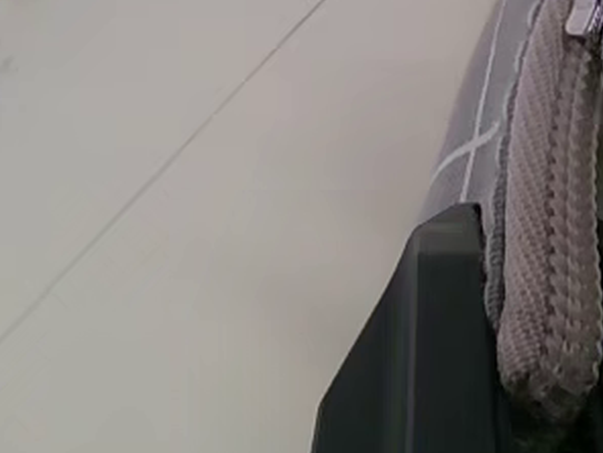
Does the surface at x=172, y=135 lie farther from the camera than the surface at x=449, y=296?
[A] No
[B] Yes
-> B
I need the actual distance from the surface at x=565, y=358 to the surface at x=172, y=135, not the on-screen one.
[A] 19.6 cm
[B] 27.6 cm
[C] 38.8 cm
[D] 14.0 cm
-> B
At what distance from the camera does the surface at x=504, y=447 appear?
[A] 5.9 cm
[B] 11.8 cm
[C] 47.6 cm
[D] 23.7 cm
-> A
Tell me the distance from the camera to the surface at x=565, y=358.
[A] 6.2 cm
[B] 4.2 cm
-> A
Give me the direct distance from the surface at x=516, y=419 to the surface at x=579, y=188.
[A] 1.0 cm
[B] 2.0 cm
[C] 4.2 cm
-> B
Say the depth of the surface at x=477, y=366.
[A] 1.7 cm
[B] 6.3 cm
[C] 3.2 cm
-> B
If I'm looking through this camera, how far away is the surface at x=579, y=188?
[A] 10.7 cm
[B] 6.8 cm
-> B
